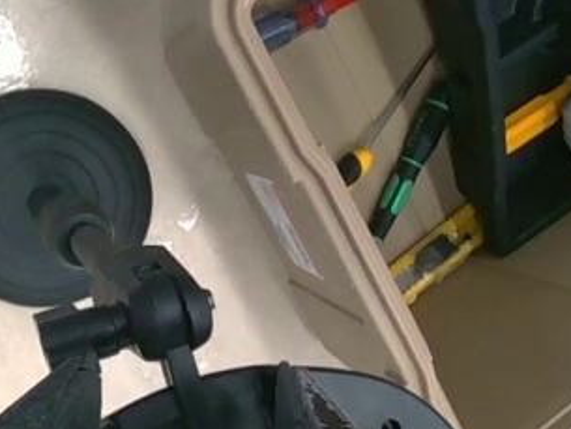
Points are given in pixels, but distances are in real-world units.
Between the point at (163, 90) and the point at (367, 55), the distance is 12 centimetres.
The distance between the lens and the point at (268, 358) is 46 centimetres.
The point at (515, 94) is at a depth of 46 centimetres.
The image puts the point at (324, 53) at a depth of 45 centimetres.
In this image, the depth of the point at (163, 90) is roughly 42 centimetres.
Measured in 3D, the distance from the point at (452, 139) to the point at (474, 375) is 15 centimetres.
The scene depth at the point at (367, 55) is 45 centimetres.
The point at (268, 358) and the point at (324, 53) sit about 17 centimetres from each other.
